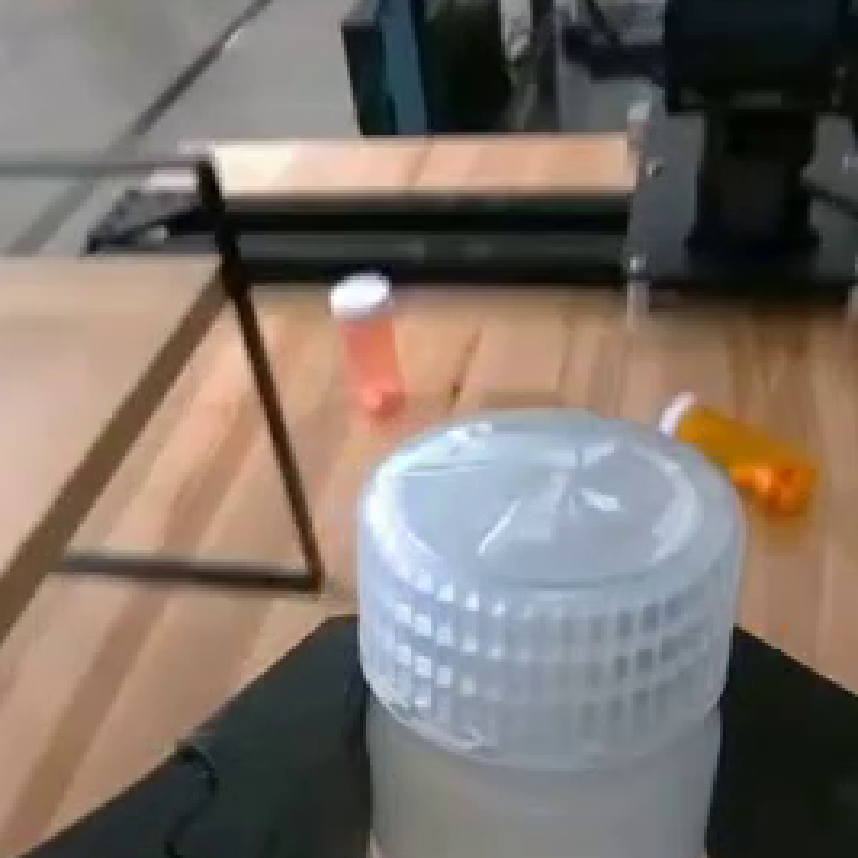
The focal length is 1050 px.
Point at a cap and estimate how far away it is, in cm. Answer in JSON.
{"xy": [551, 535], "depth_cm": 8.4}
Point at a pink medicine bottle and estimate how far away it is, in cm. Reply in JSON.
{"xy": [364, 310], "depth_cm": 46.7}
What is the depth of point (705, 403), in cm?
47.4
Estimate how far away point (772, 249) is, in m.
0.516
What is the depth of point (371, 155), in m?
0.707
